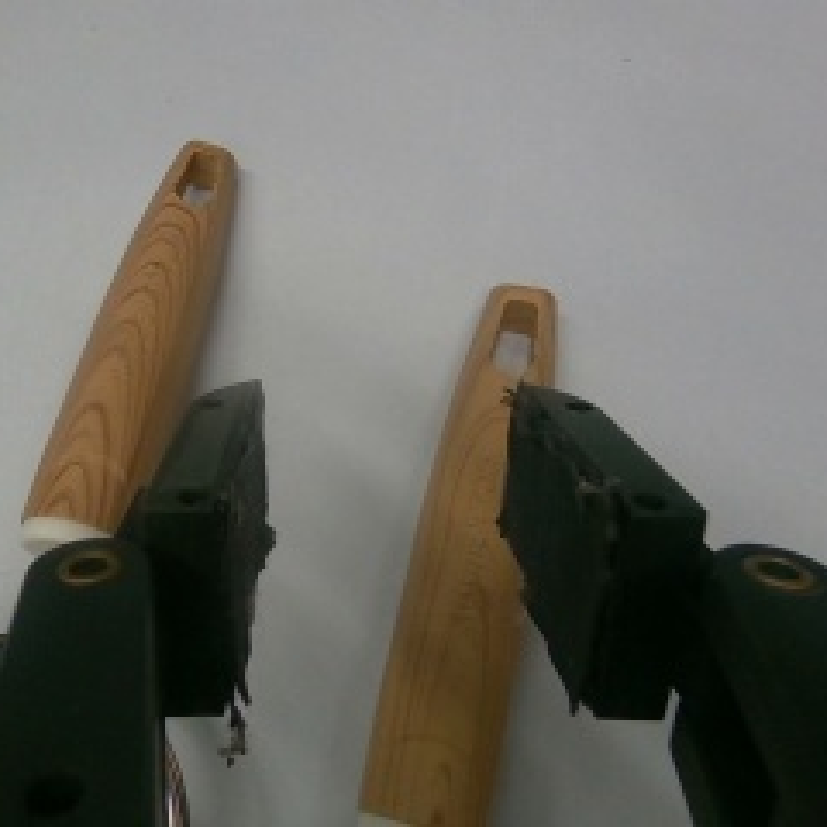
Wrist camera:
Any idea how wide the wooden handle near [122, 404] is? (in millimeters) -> I'd put it at 24 millimeters.
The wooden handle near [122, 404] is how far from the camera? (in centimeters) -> The camera is 15.4 centimeters from the wooden handle near [122, 404].
